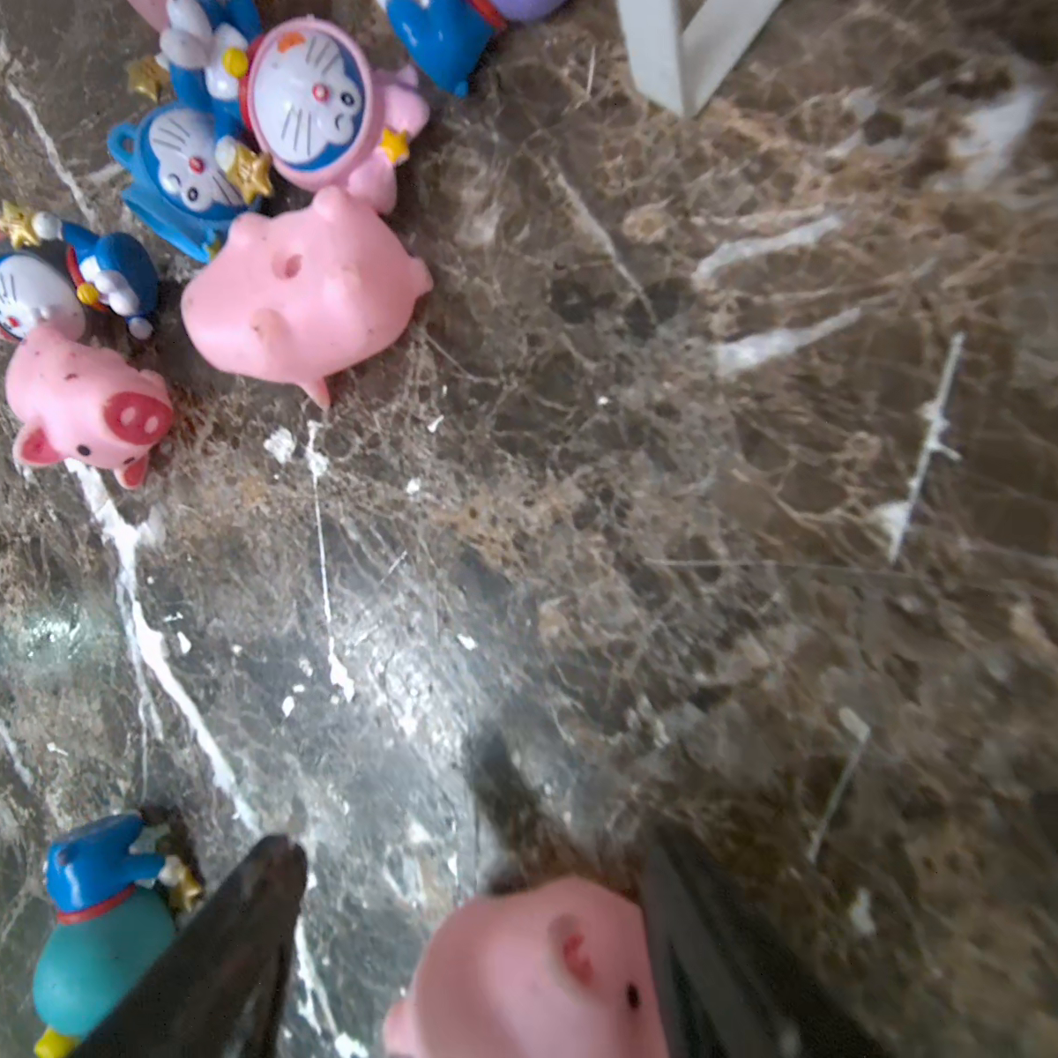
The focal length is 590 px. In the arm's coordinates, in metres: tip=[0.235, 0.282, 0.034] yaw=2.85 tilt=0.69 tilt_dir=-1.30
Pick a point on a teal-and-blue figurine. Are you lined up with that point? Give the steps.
Teal-and-blue figurine: at (101, 934)
Where the gripper would land if lowered straight down: (528, 809)
Gap right in the picture ≈ -0.101 m
Gap up in the picture ≈ -0.036 m
Picture right, in the arm's axes = (cos(yaw), sin(yaw)) = (cos(2.85), sin(2.85)) = (-0.958, 0.287)
Picture up, in the arm's axes = (-sin(yaw), cos(yaw)) = (-0.287, -0.958)
Move = gap right * picture right + gap up * picture up = -0.101 * (-0.958, 0.287) + (-0.036) * (-0.287, -0.958) = (0.107, 0.006) m
Goal = tip + move = (0.235, 0.282) + (0.107, 0.006) = (0.342, 0.288) m
Distance to move = sqrt(0.107^2 + 0.006^2) = 0.107 m
Lined up (within 0.02 m)? 0.107 >= 0.02, so no
